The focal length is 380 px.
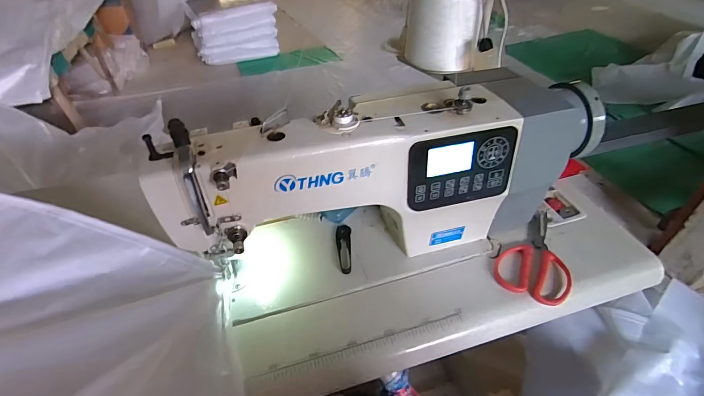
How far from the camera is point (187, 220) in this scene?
44.1 cm

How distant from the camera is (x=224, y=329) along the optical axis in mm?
490

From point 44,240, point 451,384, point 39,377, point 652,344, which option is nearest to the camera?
point 39,377

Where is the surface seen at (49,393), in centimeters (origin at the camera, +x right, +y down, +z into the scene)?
(-32.3, 20.8, 40.4)

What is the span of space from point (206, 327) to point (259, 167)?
0.229 meters

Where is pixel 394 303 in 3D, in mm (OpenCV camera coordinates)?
(60, 147, 532)

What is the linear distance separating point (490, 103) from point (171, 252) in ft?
1.651

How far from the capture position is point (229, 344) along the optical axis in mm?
478

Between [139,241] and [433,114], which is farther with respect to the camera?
[139,241]

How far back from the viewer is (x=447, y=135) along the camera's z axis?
45.8cm

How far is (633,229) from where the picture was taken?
1.674 m

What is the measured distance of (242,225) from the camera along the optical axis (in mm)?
470

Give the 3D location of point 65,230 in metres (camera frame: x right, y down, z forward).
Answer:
(-0.419, 0.047, 0.555)

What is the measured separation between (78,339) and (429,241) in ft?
1.573

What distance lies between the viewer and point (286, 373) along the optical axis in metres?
0.470

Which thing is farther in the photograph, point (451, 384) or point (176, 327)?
point (451, 384)

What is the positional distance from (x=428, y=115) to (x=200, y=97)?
176.7 cm

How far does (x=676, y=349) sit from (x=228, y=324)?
77.5 cm

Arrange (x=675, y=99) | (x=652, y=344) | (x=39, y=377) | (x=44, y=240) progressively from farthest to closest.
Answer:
(x=675, y=99)
(x=652, y=344)
(x=44, y=240)
(x=39, y=377)

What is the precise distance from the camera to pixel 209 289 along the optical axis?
537 millimetres

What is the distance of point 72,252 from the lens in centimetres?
55.1

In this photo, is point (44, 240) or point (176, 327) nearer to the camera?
point (176, 327)

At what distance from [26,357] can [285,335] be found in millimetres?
288
